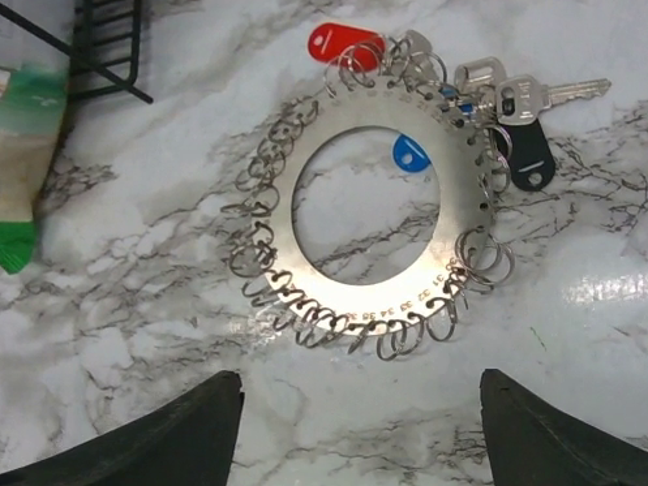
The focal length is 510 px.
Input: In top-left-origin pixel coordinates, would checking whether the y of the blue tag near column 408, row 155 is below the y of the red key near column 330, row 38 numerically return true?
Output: no
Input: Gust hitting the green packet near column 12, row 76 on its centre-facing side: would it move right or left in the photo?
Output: left
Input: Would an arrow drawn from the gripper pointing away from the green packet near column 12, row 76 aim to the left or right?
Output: right
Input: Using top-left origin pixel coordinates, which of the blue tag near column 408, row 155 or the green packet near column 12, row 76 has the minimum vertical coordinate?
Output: the green packet
